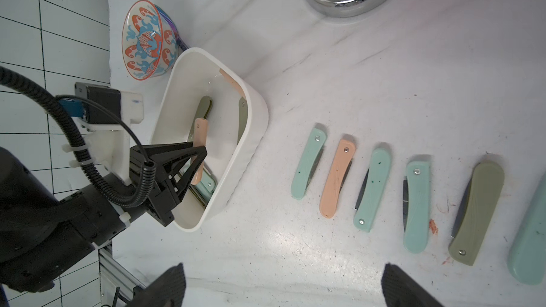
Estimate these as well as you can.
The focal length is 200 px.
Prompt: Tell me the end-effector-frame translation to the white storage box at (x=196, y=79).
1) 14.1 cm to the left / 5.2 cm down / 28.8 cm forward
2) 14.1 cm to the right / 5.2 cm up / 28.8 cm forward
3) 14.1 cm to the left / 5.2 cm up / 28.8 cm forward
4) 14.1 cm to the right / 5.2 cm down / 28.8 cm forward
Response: 3

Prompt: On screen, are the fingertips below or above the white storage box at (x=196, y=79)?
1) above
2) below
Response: 2

